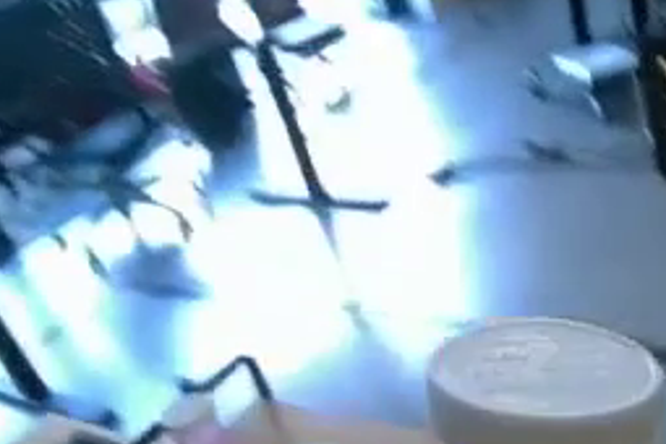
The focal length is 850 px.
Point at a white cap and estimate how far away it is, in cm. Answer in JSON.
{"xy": [544, 385], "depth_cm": 9.5}
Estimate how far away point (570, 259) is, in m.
2.59
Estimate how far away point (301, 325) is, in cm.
264.9
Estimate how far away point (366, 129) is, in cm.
397.2
